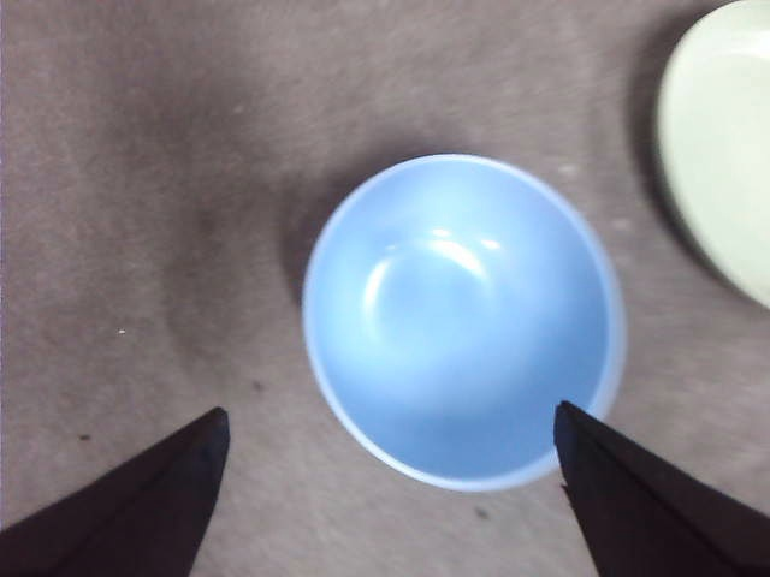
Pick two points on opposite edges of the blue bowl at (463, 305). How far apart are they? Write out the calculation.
True size: about 13.8 cm
Opposite edges: (353, 437), (569, 205)
Apparent size = sqrt((569 - 353)^2 + (437 - 205)^2) = 317 px
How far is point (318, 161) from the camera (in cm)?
27.7
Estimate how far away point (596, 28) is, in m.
0.33
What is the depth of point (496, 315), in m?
0.27
